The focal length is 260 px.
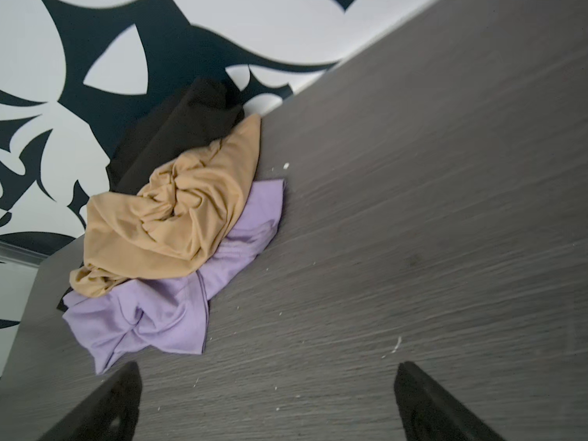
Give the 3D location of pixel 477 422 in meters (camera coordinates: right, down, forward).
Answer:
(0.045, 0.046, 0.068)

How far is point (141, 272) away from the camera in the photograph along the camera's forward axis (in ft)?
1.001

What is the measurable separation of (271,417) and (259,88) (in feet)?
1.270

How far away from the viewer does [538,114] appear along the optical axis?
0.700 ft

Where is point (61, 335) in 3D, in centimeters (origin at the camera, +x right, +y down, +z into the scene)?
(-41.9, 19.3, 43.0)

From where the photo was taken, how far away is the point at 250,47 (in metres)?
0.350

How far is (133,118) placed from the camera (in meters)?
0.400

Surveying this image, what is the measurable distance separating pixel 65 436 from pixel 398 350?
0.191 meters

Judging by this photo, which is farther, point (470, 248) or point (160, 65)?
point (160, 65)

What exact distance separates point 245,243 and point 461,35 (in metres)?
0.290

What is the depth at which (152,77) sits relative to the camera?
35.9 centimetres

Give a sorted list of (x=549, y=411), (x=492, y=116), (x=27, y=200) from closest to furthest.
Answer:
(x=549, y=411) < (x=492, y=116) < (x=27, y=200)

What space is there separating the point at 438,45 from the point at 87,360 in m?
0.592

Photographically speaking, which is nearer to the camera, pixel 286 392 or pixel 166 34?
pixel 286 392

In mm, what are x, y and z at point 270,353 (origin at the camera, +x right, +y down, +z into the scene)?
(-23, 114, 236)

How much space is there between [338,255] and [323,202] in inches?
2.29

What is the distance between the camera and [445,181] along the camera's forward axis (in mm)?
225

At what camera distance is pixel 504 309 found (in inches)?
6.94

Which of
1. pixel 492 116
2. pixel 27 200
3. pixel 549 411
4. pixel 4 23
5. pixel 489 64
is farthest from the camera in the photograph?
pixel 27 200

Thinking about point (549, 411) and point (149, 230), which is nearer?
point (549, 411)

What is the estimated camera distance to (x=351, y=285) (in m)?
0.226

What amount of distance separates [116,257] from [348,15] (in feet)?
1.359

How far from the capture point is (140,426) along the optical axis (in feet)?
0.895
